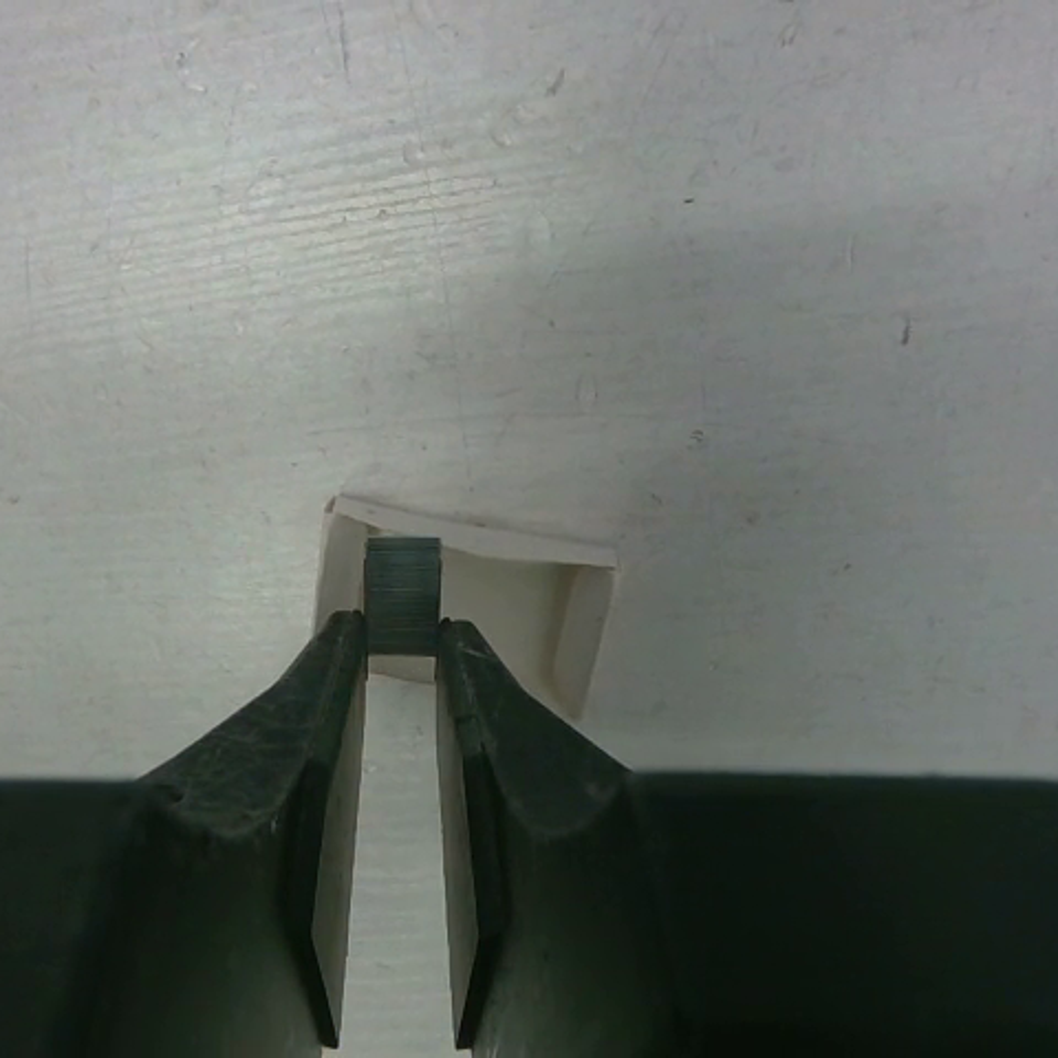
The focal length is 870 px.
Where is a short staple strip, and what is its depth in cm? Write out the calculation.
Pixel: (404, 591)
Edges: (402, 536), (402, 655)
Span in pixels = 655 - 536 = 119 px
True span ≈ 2.1 cm
Depth = focal length × true span / span in pixels = 870 × 2.1 / 119 = 15.4 cm
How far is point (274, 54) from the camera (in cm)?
14.4
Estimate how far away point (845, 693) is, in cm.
16.3
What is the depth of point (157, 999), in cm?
3.9
